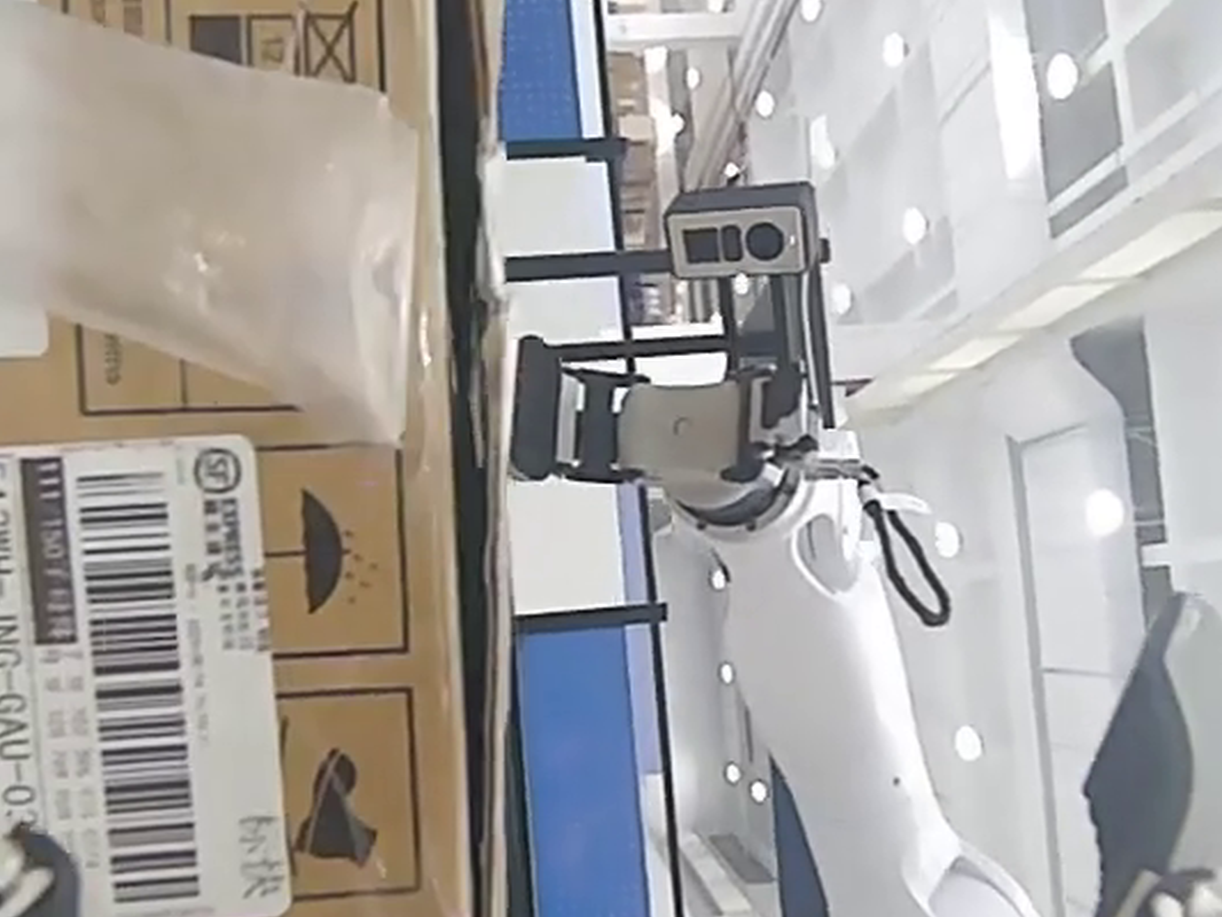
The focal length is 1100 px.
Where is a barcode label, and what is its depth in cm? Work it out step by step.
Position in the image: (124, 503)
Opposite edges: (115, 469), (161, 907)
Size in the image = √((161 − 115)² + (907 − 469)²) = 440 px
Physical size ≈ 6.7 cm
Distance from the camera = focal length × physical size / size in the image = 1100 × 6.7 / 440 = 16.8 cm
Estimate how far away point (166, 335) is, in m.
0.158
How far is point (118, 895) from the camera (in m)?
0.166
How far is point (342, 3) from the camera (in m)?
0.164
